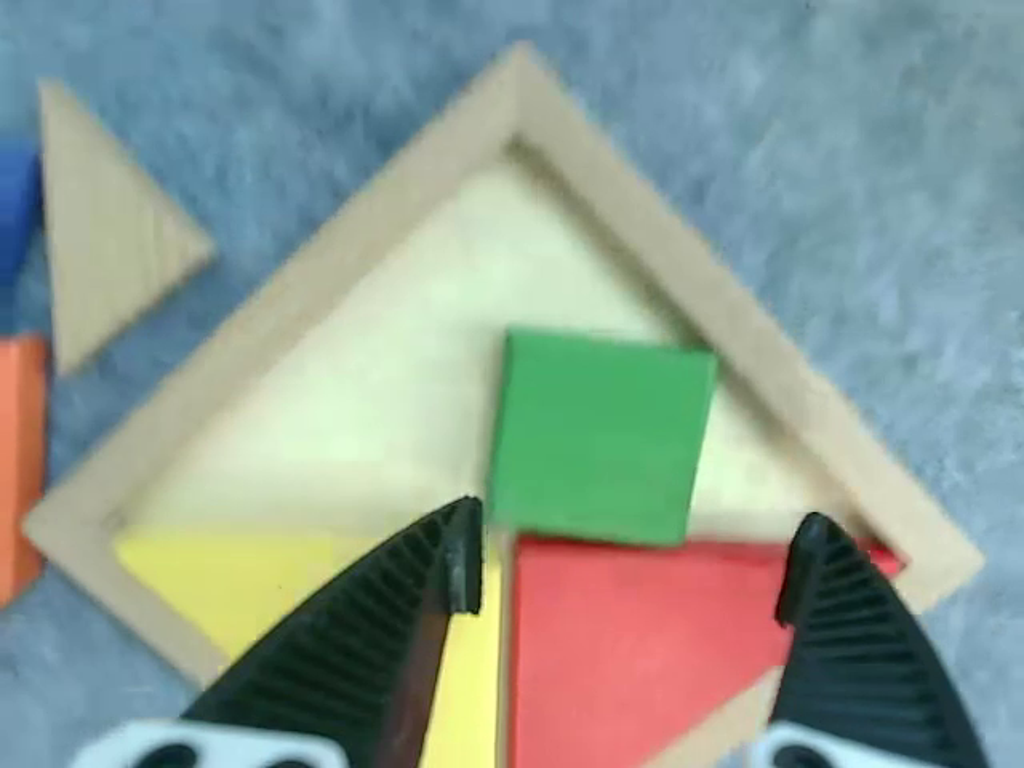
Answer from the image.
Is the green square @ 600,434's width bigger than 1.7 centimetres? yes
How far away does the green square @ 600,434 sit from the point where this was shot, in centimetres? 12.2 centimetres
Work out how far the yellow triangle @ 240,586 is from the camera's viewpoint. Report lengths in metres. 0.127 metres
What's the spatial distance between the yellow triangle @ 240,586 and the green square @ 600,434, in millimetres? 68 millimetres
